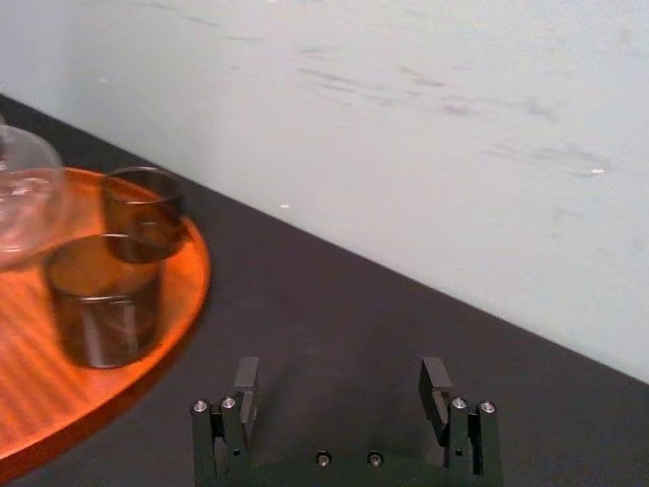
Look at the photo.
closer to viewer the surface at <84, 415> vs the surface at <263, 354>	The surface at <84, 415>
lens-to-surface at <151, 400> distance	24 centimetres
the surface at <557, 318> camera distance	37 centimetres
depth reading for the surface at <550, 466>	26 centimetres
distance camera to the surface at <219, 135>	46 centimetres
